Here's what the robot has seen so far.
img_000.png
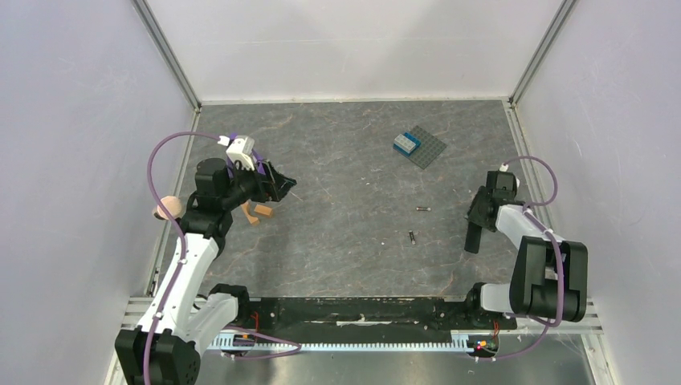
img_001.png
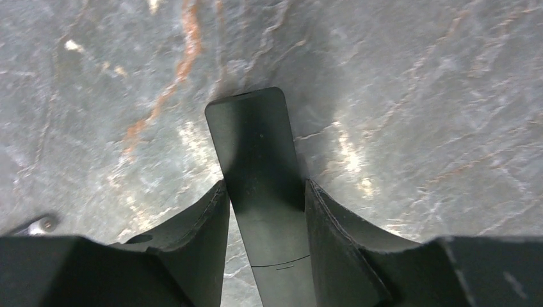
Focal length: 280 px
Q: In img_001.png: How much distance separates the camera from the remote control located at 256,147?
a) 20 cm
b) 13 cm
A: b) 13 cm
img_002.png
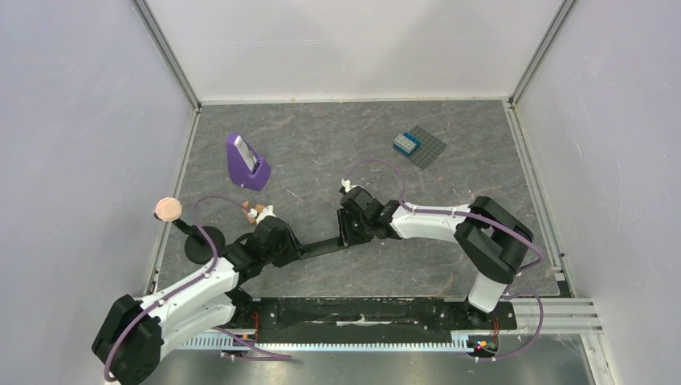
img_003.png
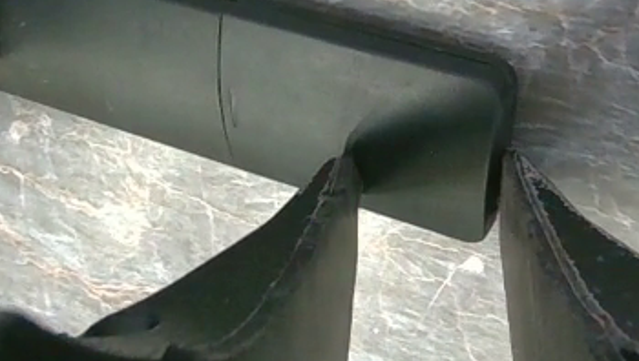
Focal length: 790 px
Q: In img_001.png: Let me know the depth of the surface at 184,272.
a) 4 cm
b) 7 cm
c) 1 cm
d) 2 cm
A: b) 7 cm
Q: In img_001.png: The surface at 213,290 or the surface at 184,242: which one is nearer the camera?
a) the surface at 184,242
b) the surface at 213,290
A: a) the surface at 184,242
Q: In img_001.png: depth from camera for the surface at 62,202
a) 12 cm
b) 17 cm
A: b) 17 cm
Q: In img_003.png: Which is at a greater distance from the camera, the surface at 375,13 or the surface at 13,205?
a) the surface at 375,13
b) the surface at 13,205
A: b) the surface at 13,205
